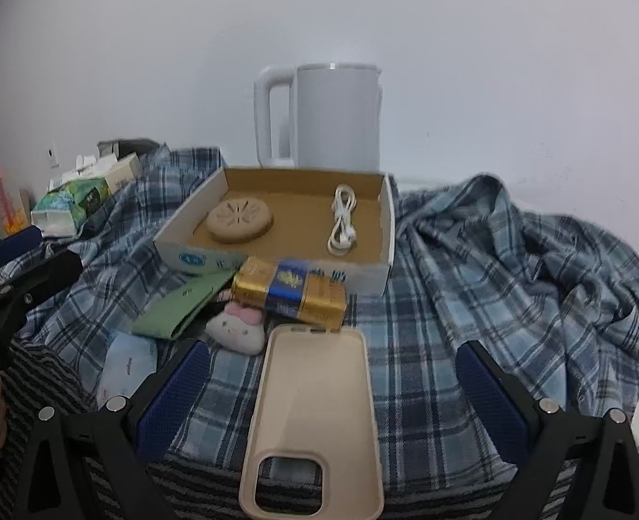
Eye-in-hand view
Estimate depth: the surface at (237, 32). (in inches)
Somewhere near 16.1 inches.

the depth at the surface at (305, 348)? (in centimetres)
The surface at (305, 348) sits about 20.8 centimetres away.

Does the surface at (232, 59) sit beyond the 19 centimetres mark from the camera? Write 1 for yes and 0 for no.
1

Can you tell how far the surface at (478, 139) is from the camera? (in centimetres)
The surface at (478, 139) sits about 45.1 centimetres away.

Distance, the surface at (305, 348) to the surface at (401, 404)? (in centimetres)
Around 7.9 centimetres.

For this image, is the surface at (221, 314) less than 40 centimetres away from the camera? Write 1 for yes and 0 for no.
1

